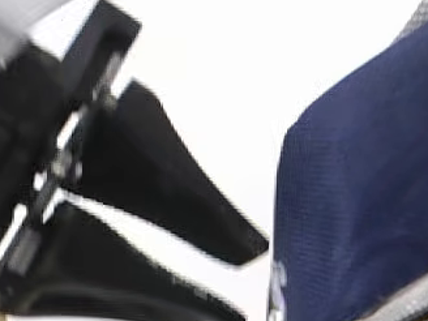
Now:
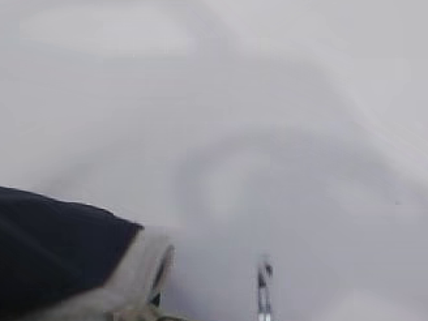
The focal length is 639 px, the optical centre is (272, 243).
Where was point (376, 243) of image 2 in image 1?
out of view
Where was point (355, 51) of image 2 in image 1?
out of view
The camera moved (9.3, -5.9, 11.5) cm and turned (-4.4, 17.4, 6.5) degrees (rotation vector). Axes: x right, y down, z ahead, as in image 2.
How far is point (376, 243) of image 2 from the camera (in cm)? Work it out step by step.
In image 1: out of view, so can't triangulate
Estimated depth ≈ 29.0 cm
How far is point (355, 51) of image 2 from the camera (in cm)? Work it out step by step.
In image 1: out of view, so can't triangulate
Estimated depth ≈ 33.4 cm
